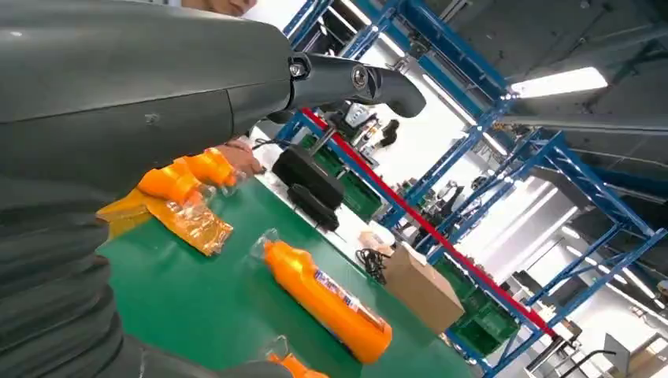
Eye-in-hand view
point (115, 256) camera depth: 42 centimetres
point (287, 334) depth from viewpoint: 52 centimetres
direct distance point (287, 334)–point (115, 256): 27 centimetres
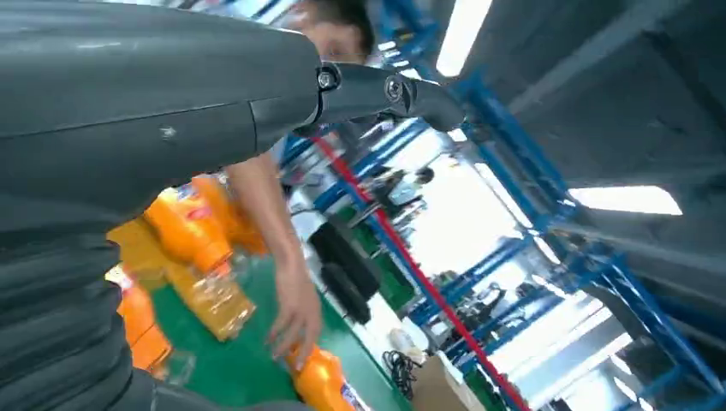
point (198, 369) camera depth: 43 centimetres
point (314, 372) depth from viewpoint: 53 centimetres
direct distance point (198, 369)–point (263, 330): 17 centimetres
